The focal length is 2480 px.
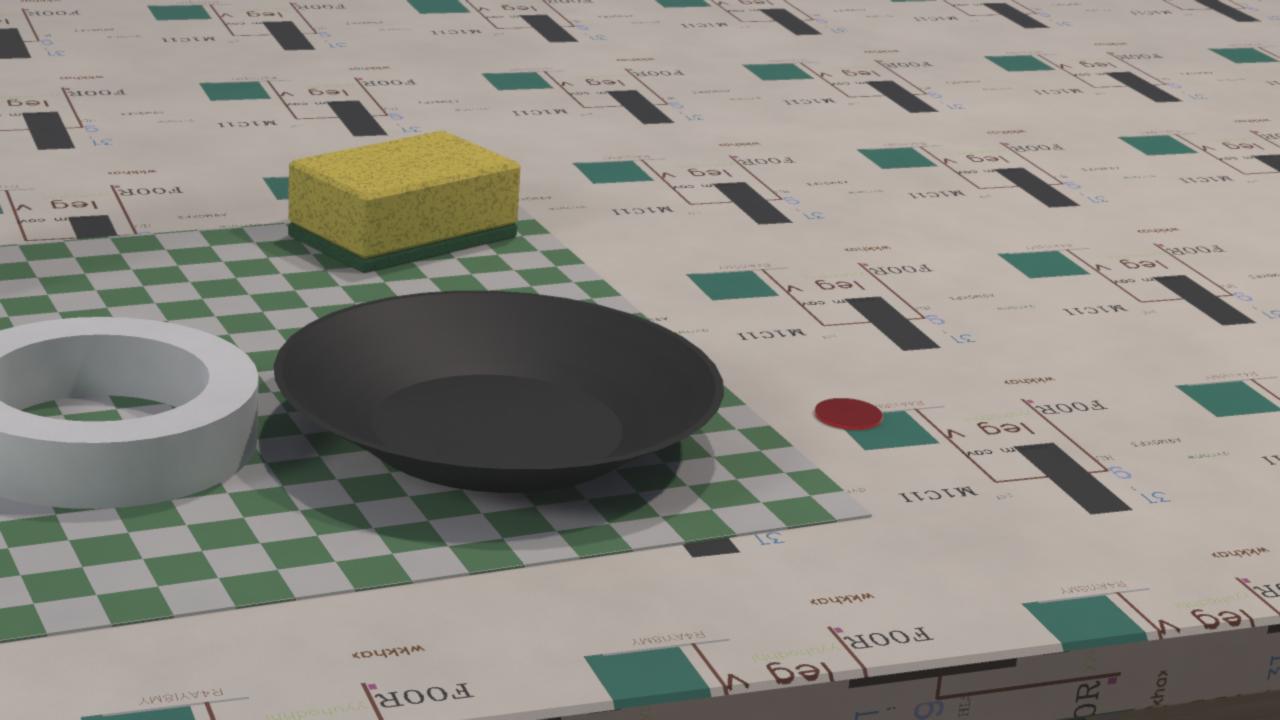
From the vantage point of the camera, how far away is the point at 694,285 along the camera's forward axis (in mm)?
1053

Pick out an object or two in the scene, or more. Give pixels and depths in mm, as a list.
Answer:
- sponge (403, 200): 1036 mm

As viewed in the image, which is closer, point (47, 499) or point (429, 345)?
point (47, 499)

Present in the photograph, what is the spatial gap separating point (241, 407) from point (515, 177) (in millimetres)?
262

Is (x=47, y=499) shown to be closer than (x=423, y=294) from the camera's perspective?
Yes

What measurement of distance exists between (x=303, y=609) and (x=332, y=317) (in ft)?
0.595

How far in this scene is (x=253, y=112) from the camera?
1.232m

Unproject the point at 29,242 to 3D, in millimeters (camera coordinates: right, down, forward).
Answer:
(-257, -49, 1044)

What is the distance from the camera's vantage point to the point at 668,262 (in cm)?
107.7

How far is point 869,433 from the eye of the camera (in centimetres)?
92.4

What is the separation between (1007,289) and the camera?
107.6cm

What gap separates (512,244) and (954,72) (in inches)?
15.89

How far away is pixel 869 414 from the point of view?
0.935 metres

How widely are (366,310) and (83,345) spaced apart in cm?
10.7

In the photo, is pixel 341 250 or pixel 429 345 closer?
pixel 429 345

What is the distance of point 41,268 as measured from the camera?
3.330 ft

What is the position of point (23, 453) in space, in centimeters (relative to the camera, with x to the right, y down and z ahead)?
(-20.2, 3.1, 81.3)

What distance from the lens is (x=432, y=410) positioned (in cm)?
90.2
